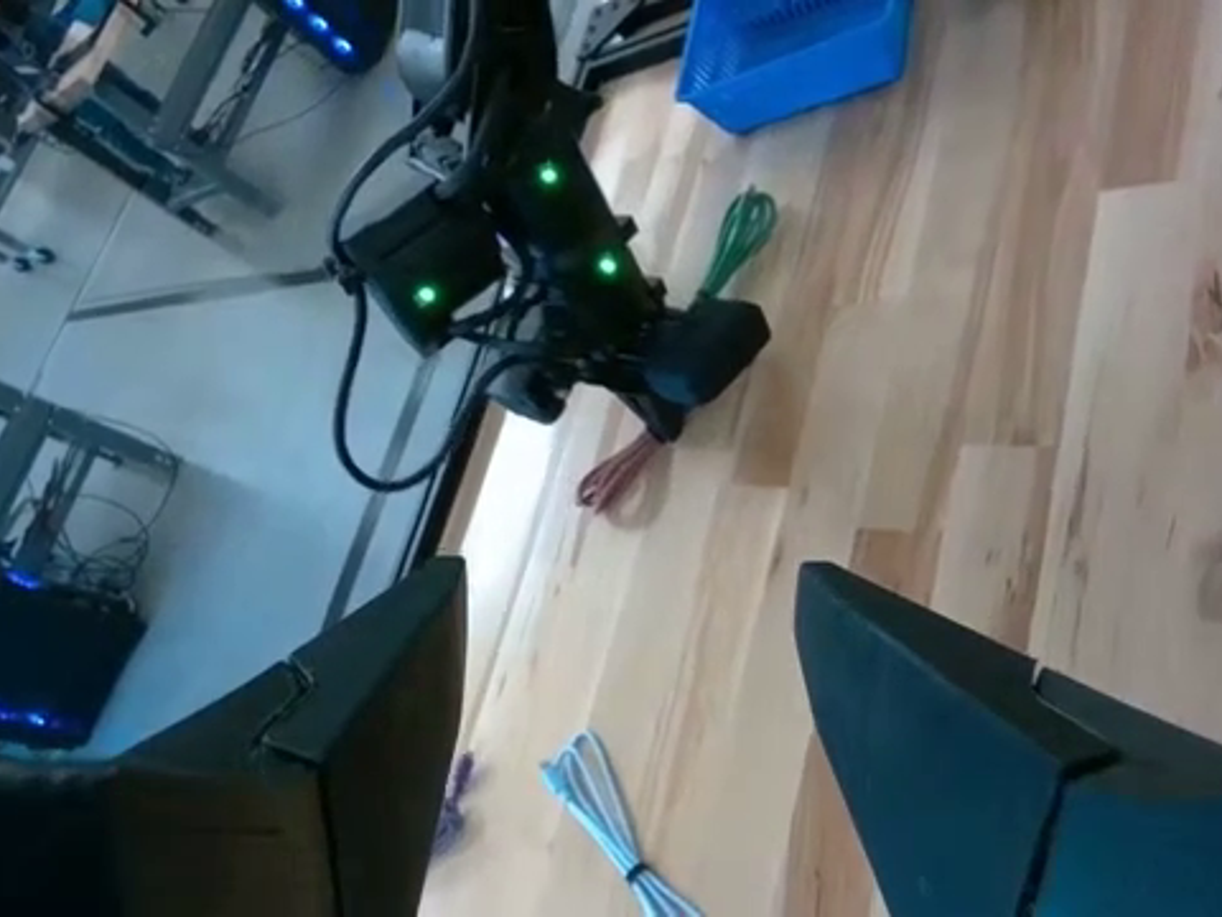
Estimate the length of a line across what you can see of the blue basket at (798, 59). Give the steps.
True size: about 15.1 cm
Edge pixels: (683, 67), (902, 67)
Size in the image = 902 - 683 = 219 px
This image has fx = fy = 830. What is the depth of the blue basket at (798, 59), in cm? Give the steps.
Distance = focal length * true size / size in the image = 830 * 15.1 / 219 = 57.2 cm
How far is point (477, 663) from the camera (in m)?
0.57
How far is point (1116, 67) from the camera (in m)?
0.45
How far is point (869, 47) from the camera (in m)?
0.52
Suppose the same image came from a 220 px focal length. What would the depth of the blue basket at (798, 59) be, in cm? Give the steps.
Distance = focal length * true size / size in the image = 220 * 15.1 / 219 = 15.2 cm
